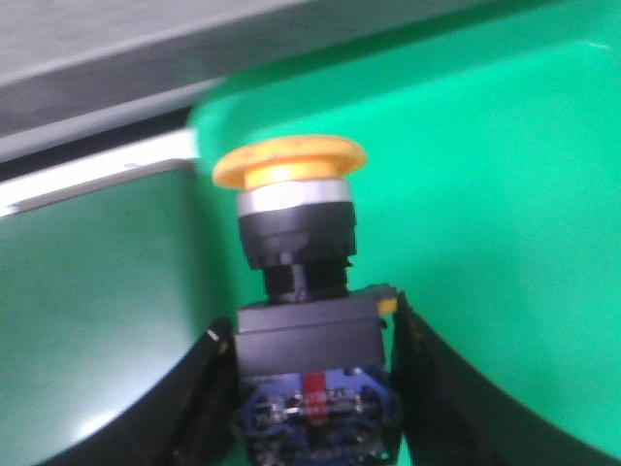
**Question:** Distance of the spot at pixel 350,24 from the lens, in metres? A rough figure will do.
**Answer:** Around 0.22 m.

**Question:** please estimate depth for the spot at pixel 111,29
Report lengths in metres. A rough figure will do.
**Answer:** Around 0.20 m.

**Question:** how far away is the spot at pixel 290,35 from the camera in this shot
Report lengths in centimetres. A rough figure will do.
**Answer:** Around 22 cm.

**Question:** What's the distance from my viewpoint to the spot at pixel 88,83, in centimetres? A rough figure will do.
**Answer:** Around 21 cm.

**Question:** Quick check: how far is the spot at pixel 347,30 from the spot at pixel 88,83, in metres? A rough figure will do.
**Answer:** Around 0.12 m.

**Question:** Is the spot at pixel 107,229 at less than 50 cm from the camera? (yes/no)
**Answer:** Yes.

